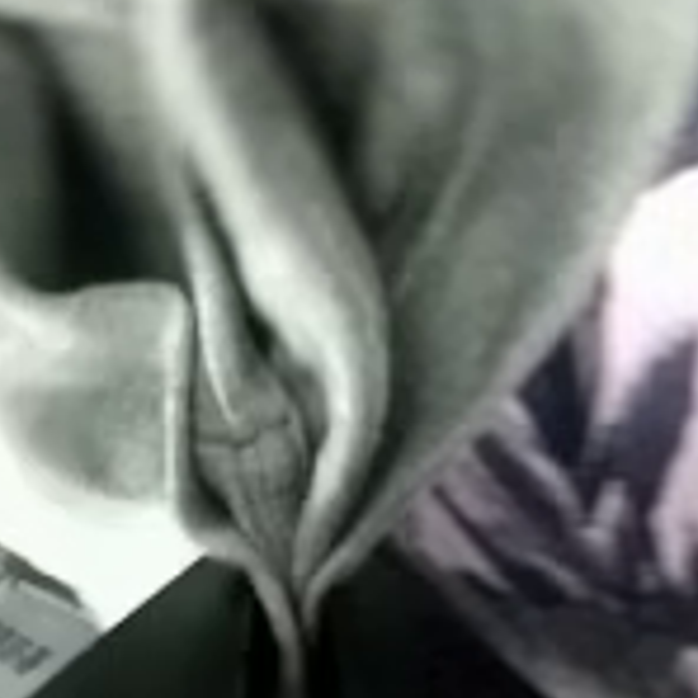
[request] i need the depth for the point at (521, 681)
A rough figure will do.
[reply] Roughly 13 centimetres from the viewpoint.
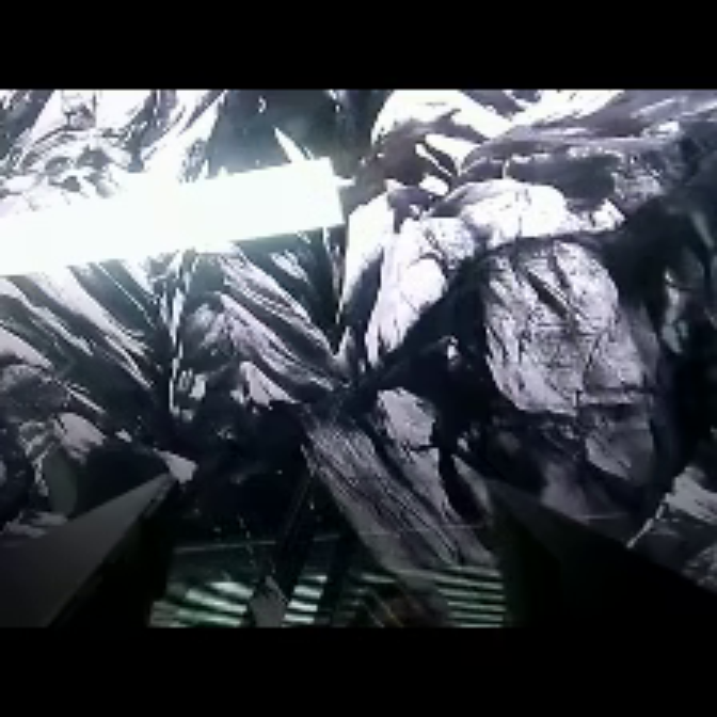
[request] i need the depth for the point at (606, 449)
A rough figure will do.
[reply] Roughly 34 centimetres from the viewpoint.
